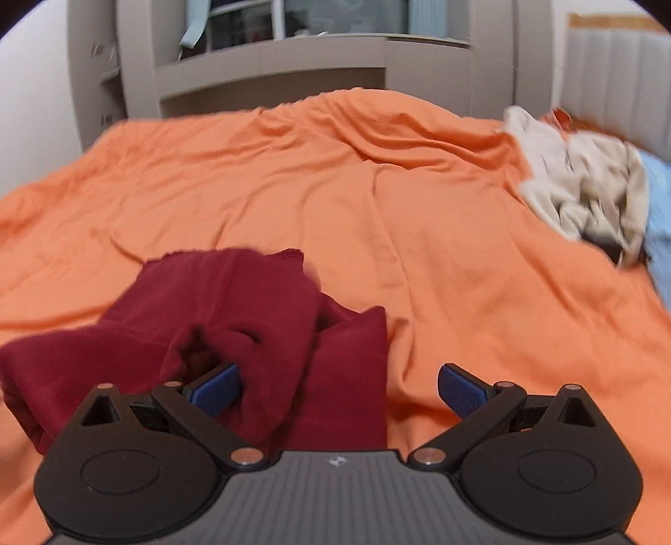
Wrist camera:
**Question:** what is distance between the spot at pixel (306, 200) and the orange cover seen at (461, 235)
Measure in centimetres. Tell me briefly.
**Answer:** Looks like 25.7 centimeters.

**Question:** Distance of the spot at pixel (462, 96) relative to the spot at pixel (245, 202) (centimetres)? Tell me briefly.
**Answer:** It comes to 150.7 centimeters.

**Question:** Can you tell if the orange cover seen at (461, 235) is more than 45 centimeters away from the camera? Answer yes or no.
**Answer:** No

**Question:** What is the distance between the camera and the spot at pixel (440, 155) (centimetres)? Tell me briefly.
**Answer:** Close to 60.2 centimeters.

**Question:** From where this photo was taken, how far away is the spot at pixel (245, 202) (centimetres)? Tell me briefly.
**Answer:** Approximately 48.8 centimeters.

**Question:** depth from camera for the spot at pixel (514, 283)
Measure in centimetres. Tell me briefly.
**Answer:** Maybe 27.8 centimeters.

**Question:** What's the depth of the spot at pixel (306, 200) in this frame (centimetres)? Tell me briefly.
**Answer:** Estimated at 48.1 centimeters.

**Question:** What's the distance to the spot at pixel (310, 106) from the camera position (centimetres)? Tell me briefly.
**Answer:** Its depth is about 75.0 centimeters.

